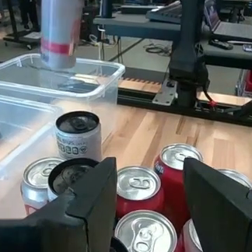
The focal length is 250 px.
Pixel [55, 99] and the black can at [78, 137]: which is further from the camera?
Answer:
That would be pixel [55, 99].
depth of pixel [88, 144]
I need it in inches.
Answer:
12 inches, roughly.
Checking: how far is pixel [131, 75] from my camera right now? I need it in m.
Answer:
The depth is 3.16 metres.
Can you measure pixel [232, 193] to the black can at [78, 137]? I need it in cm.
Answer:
It's about 24 centimetres.
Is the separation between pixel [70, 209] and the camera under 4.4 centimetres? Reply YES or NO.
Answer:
NO
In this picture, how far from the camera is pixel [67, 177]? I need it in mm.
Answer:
I'd estimate 231 millimetres.
